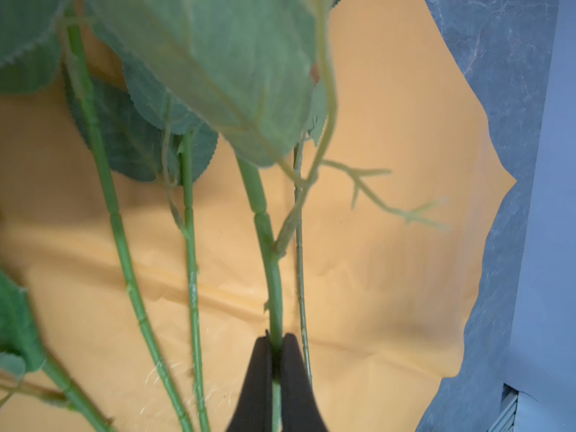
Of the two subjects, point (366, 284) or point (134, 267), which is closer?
point (134, 267)

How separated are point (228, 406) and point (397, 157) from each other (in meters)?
0.23

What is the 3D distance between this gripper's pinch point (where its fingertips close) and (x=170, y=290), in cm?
7.0

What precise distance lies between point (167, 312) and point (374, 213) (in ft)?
0.57

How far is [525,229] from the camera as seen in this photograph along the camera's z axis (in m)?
0.43

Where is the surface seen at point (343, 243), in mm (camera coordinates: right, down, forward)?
(44, 21, 201)

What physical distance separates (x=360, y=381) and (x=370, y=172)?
18.6cm

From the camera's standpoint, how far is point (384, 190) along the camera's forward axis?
218 millimetres

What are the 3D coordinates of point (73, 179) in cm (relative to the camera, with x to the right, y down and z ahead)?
(-9.7, -1.6, 10.1)

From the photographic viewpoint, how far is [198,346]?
0.14 m

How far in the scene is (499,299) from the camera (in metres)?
0.42

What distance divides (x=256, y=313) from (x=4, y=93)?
0.526 ft

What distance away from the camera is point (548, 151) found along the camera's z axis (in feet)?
1.34

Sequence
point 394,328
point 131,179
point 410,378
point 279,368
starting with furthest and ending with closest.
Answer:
1. point 410,378
2. point 394,328
3. point 131,179
4. point 279,368

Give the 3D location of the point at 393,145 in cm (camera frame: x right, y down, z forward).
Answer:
(8.9, -5.7, 21.6)

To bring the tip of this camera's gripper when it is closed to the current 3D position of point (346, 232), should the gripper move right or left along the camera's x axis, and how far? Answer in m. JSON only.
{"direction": "right", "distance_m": 0.054}

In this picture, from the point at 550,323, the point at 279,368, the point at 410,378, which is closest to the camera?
the point at 279,368

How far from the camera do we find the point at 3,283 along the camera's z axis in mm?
89

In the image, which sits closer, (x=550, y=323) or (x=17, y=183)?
(x=17, y=183)

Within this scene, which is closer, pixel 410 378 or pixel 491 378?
pixel 410 378

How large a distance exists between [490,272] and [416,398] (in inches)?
7.96

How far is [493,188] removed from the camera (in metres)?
0.34

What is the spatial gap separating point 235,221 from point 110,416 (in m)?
0.12

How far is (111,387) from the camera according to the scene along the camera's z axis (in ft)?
0.41

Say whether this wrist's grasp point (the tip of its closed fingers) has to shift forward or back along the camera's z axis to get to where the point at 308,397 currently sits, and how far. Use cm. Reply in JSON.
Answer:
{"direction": "back", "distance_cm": 2.7}

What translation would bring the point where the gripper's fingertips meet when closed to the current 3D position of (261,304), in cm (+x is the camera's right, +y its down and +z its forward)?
(-1.0, 0.7, 7.2)

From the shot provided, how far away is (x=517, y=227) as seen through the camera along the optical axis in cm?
40.9
